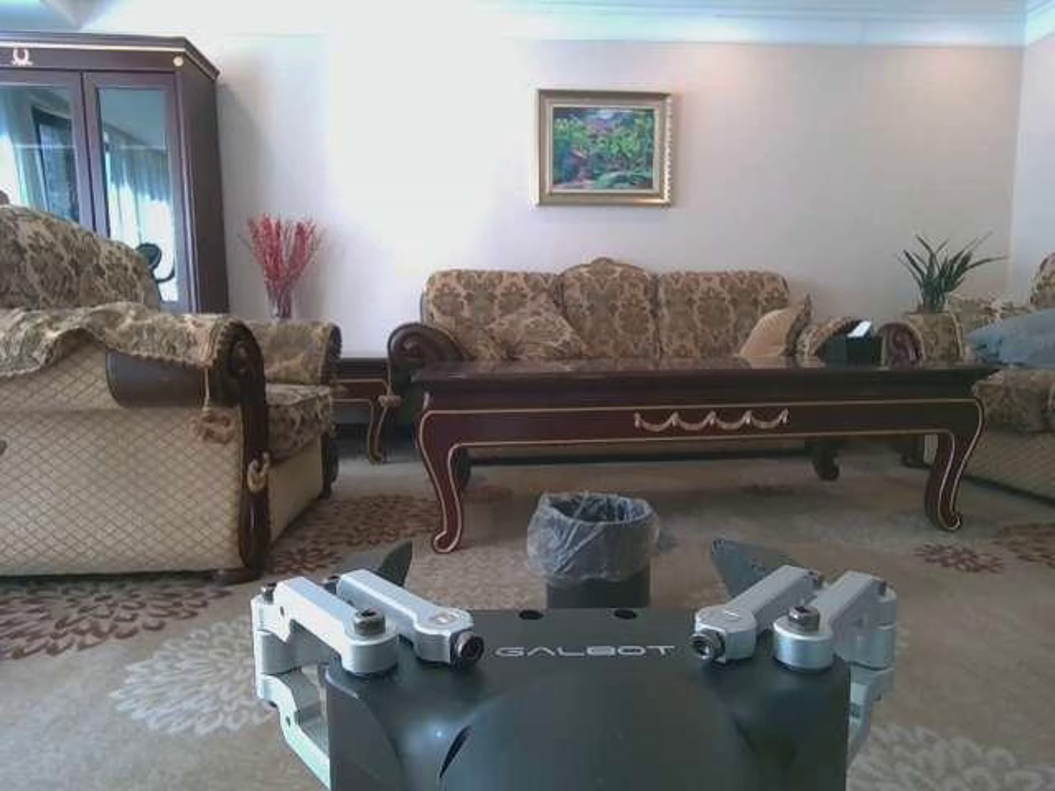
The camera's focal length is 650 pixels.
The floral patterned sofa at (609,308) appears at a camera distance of 358.5 cm.
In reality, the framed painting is 77.5 cm wide.
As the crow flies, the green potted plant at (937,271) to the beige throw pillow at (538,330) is 253.4 cm.
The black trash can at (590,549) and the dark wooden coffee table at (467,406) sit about 69.3 cm from each other.
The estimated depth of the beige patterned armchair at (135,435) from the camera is 153.0 cm.
